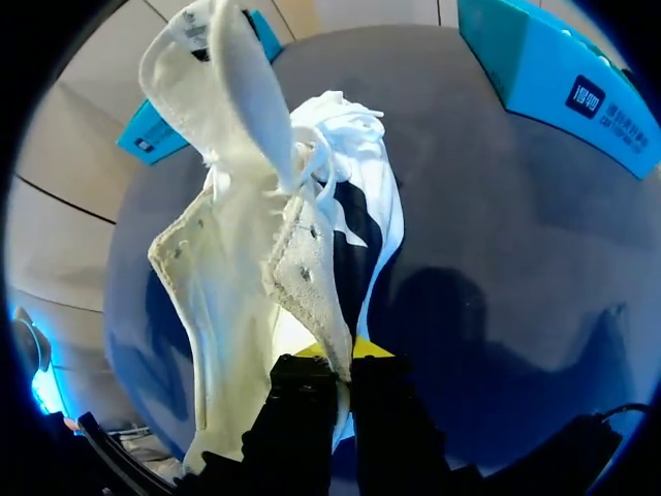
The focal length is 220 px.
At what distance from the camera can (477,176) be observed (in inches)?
6.26

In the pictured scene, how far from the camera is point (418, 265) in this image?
0.520 feet

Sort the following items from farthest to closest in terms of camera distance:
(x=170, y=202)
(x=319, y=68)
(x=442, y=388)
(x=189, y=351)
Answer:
(x=170, y=202) > (x=319, y=68) > (x=189, y=351) > (x=442, y=388)

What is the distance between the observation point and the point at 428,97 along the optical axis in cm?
19.1

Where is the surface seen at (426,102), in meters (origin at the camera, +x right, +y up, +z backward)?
(0.092, 0.171, -0.190)

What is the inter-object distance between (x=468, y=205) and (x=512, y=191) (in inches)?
2.04

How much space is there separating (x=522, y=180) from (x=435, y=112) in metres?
0.115

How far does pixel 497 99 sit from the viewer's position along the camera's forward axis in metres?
0.167

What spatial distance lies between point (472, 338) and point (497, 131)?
0.205m

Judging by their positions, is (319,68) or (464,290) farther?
(319,68)

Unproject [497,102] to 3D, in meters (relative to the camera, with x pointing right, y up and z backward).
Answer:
(0.186, 0.184, -0.166)

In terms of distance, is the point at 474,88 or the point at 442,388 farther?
the point at 474,88

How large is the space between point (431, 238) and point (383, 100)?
0.568 feet

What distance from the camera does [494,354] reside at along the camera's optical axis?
126 millimetres

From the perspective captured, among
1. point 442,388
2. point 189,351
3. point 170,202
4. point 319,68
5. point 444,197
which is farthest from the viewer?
point 170,202

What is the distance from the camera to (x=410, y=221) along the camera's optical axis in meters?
0.167

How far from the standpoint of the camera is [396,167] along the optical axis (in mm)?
181

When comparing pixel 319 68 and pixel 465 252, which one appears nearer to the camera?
pixel 465 252

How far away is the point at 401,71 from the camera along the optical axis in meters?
0.212

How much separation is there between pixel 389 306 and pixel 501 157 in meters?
0.178

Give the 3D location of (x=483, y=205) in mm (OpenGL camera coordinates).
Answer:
(117, 41, -153)

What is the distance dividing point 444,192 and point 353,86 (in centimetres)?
19.3

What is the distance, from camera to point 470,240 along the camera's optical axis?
151 millimetres
